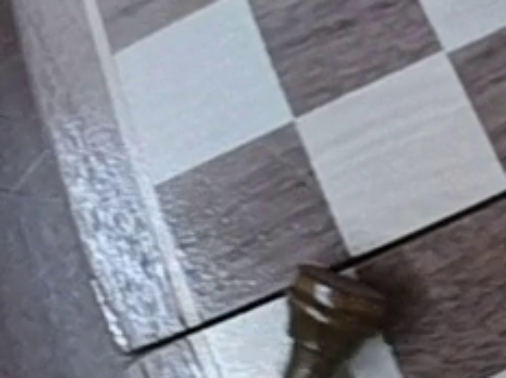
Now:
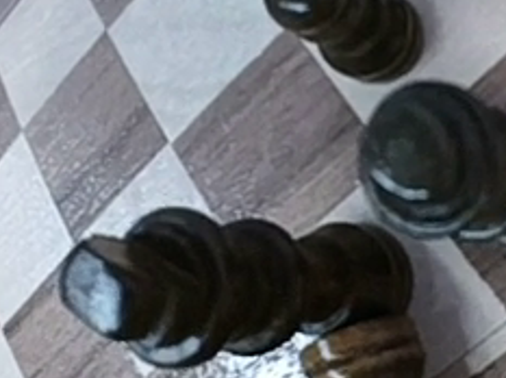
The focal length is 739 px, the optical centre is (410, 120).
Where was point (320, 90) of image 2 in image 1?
out of view
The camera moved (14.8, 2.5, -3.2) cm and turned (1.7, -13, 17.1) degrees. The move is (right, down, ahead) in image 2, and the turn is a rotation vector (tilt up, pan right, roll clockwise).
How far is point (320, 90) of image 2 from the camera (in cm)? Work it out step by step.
Match in image 1: out of view, so can't triangulate
Depth ≈ 11.7 cm
